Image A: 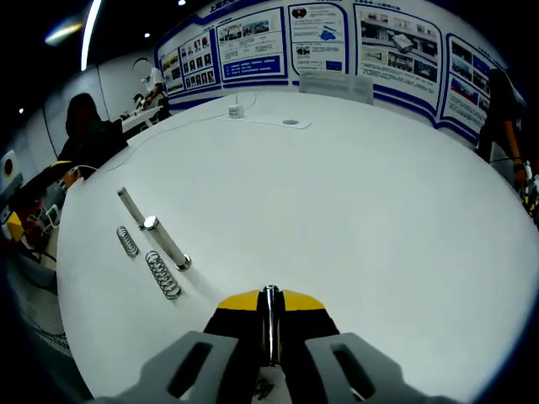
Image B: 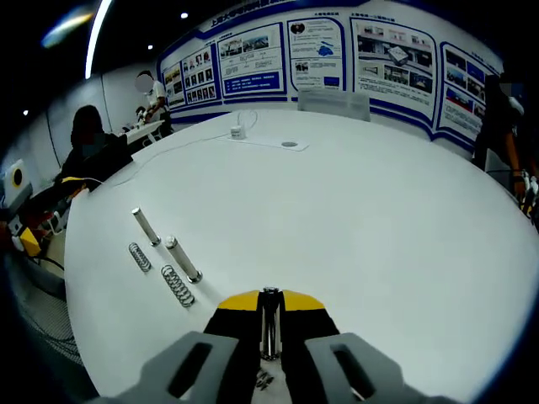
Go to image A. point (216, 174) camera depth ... 24 centimetres
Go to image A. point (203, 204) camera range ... 20 centimetres
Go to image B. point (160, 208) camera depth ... 26 centimetres
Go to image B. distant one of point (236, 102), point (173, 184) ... point (236, 102)
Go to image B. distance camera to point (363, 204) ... 24 centimetres
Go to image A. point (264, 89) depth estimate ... 207 centimetres
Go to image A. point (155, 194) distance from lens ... 22 centimetres
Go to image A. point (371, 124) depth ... 41 centimetres
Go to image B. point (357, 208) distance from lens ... 23 centimetres
